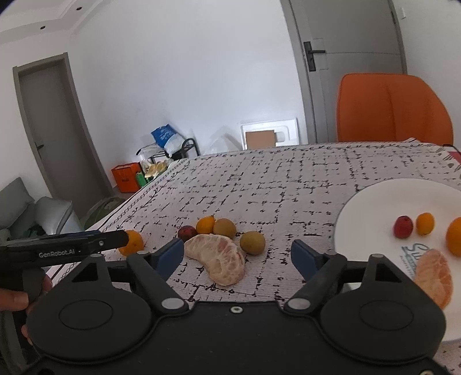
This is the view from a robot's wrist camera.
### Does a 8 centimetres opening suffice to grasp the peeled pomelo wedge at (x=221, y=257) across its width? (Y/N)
Y

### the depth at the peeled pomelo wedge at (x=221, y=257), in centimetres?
21.5 centimetres

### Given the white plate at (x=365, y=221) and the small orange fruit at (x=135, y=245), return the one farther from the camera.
The small orange fruit

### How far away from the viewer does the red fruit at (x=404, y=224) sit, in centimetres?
17.0 centimetres

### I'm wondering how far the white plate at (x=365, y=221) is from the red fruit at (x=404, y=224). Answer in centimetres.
4.5 centimetres

